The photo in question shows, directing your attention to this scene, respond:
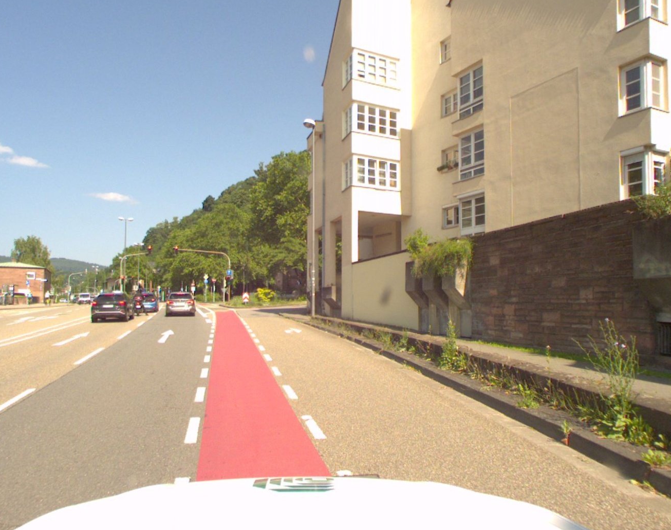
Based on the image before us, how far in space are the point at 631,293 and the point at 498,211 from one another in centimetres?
1102

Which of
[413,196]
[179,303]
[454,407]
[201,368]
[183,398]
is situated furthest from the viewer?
[179,303]

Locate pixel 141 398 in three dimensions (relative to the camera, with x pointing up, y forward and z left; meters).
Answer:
(-1.93, 6.93, 2.85)

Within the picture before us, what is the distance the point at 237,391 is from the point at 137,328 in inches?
578

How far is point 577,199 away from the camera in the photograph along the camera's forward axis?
17807 mm

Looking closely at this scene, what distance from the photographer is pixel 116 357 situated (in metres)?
11.5

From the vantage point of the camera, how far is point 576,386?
5849 millimetres

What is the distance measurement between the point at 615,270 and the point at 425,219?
51.6 ft

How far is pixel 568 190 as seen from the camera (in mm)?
18096

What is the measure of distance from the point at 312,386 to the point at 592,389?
4.04m

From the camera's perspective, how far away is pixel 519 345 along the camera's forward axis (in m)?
12.6

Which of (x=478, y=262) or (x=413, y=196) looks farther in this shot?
(x=413, y=196)

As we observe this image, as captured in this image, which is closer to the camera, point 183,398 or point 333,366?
point 183,398

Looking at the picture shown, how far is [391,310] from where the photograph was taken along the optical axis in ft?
66.0

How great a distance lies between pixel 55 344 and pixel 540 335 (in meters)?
13.5

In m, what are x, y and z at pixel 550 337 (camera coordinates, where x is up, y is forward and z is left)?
(-1.65, 11.89, -4.81)

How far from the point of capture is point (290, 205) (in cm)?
6233

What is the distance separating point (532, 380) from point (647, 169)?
12278 millimetres

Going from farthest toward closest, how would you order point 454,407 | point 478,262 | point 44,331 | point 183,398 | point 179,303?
point 179,303 → point 44,331 → point 478,262 → point 183,398 → point 454,407

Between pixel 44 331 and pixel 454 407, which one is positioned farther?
pixel 44 331

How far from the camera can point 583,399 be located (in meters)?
5.72

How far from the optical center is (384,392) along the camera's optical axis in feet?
24.7

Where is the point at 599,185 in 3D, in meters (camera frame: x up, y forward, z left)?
(2.50, 17.14, -8.37)
